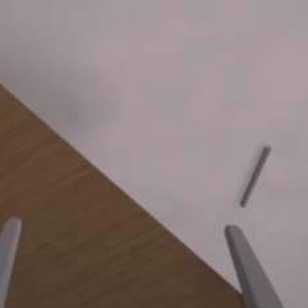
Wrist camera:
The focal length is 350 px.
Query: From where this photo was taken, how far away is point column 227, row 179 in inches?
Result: 10.3
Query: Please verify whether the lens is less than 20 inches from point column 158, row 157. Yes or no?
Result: yes
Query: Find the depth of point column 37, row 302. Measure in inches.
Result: 72.2
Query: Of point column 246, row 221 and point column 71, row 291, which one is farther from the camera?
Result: point column 71, row 291
